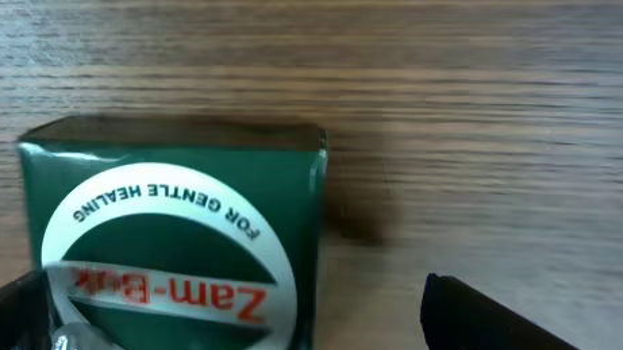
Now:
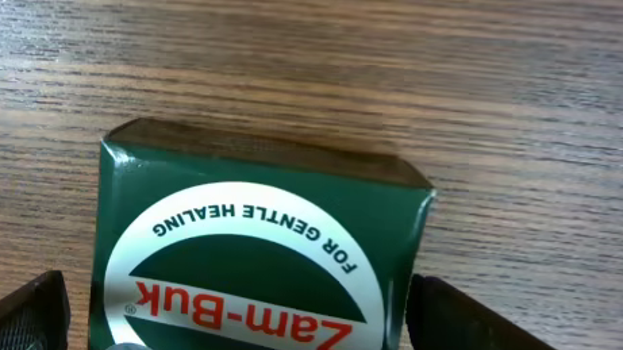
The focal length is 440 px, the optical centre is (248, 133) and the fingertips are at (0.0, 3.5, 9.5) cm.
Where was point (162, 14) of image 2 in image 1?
[68, 13]
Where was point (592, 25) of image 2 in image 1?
out of view
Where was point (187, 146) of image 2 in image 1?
[94, 136]
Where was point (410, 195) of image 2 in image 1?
[301, 158]
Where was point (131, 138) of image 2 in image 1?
[47, 135]
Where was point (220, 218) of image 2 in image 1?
[129, 199]
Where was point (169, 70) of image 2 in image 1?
[81, 67]
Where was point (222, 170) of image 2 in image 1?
[124, 155]
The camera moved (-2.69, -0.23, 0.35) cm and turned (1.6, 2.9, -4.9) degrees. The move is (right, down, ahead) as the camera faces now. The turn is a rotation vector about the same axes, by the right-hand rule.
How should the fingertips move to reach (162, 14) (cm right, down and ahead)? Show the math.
Match in image 1: (68, 13)
Lens distortion: small
Without the rotation = (68, 13) rotated by (-1.6, -2.9, 4.9) degrees = (54, 8)
Parallax in x = 54 - 162 = -108 px
Pixels from centre = 54 - 248 = -194 px
Depth = (focal length × move right - pixels from centre × move ahead) / parallax = (440 × (-2.69) - (-194) × 0.35) / (-108) = (-1183.6 - (-67.9)) / (-108) = -1115.7 / (-108) = 10.3 cm
Right of the camera = (x - centre x) × depth / focal length = (162 - 248) × 10.3 / 440 = -2.0 cm
Down from the camera = (y - centre y) × depth / focal length = (14 - 133) × 10.3 / 440 = -2.8 cm
Offset = (right, down, depth) - fingertips = (-2.0, -2.8, 10.3) - (0.0, 3.5, 9.5) = (-2.0, -6.3, 0.8) cm
If I closed now, would that point be between the fingertips? no
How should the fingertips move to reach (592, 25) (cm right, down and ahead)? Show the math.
Match in image 1: out of view, so can't triangulate
Depth by eye ≈ 9.5 cm
Right of the camera ≈ 7.6 cm
Down from the camera ≈ -2.4 cm
Offset = (right, down, depth) - fingertips = (7.6, -2.4, 9.5) - (0.0, 3.5, 9.5) = (7.6, -5.9, 0.0) cm
If I closed now, would that point be between the fingertips? no
